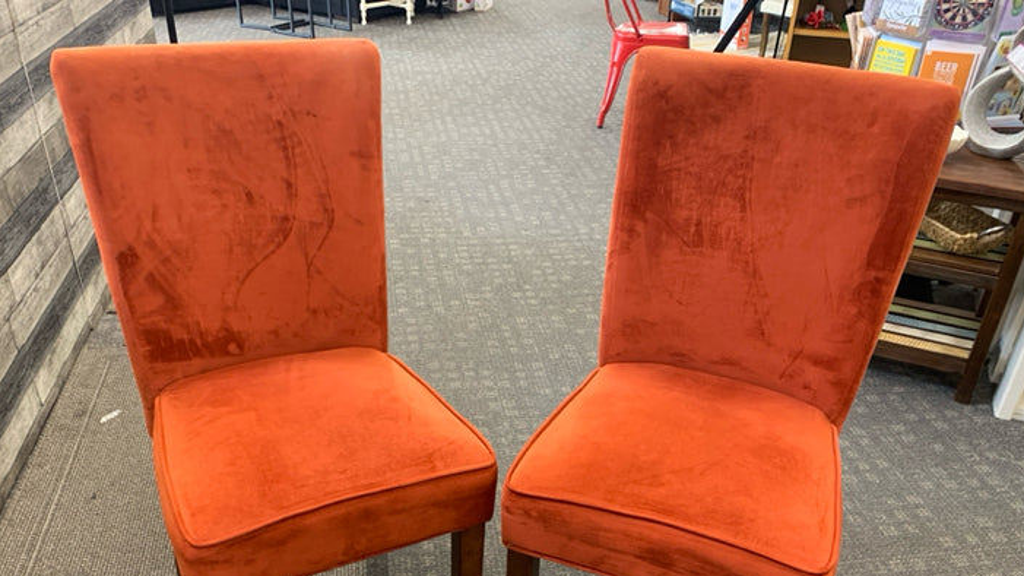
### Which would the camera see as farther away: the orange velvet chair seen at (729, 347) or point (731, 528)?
The orange velvet chair seen at (729, 347).

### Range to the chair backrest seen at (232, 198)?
6.4ft.

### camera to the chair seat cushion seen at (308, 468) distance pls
5.9ft.

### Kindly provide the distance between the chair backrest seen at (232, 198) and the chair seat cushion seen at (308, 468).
1.5ft.

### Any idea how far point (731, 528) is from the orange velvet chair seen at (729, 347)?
1.3ft.

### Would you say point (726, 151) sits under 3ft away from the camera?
No.

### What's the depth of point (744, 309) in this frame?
6.5ft.

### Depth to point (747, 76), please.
6.1ft.

